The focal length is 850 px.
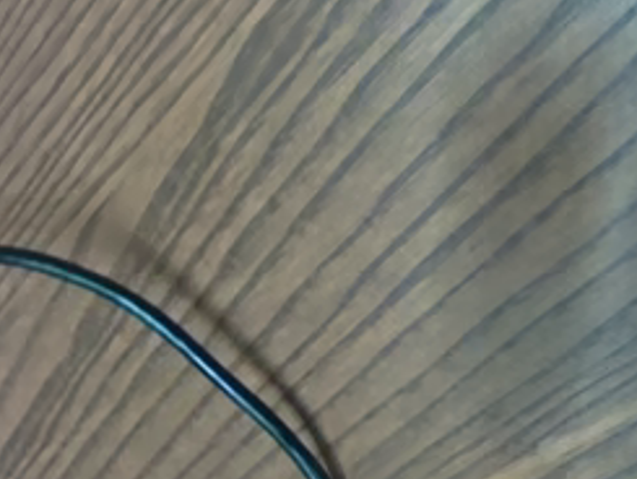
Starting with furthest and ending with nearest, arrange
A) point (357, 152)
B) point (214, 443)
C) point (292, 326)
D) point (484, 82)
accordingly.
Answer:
1. point (214, 443)
2. point (292, 326)
3. point (357, 152)
4. point (484, 82)

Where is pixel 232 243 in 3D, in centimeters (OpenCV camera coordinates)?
(-2.1, 0.1, 22.6)

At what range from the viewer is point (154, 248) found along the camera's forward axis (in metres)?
0.24

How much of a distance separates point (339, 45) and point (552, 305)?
0.247ft

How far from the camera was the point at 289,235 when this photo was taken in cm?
21.5

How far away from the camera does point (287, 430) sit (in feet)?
0.77

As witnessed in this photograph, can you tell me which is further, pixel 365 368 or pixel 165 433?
pixel 165 433

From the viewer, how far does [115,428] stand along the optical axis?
10.82 inches

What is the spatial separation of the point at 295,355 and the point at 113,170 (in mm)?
70

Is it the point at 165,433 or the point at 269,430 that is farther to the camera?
the point at 165,433

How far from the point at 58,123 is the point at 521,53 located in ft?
0.44

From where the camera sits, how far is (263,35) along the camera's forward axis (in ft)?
0.66

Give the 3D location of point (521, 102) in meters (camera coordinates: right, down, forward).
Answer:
(0.043, -0.029, 0.173)

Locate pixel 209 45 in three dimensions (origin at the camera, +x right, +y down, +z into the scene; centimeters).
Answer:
(-2.5, -4.6, 21.0)

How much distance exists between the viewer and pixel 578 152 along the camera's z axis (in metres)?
0.17

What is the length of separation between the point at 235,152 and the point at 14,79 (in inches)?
2.84

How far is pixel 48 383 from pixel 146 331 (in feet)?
0.17

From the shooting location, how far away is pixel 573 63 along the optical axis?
0.16 metres

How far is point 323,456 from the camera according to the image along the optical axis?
23.4cm

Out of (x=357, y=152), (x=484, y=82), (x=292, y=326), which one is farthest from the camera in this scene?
(x=292, y=326)

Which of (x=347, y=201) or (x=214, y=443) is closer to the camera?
(x=347, y=201)

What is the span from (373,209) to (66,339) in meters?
0.12

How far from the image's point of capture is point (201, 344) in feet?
0.80
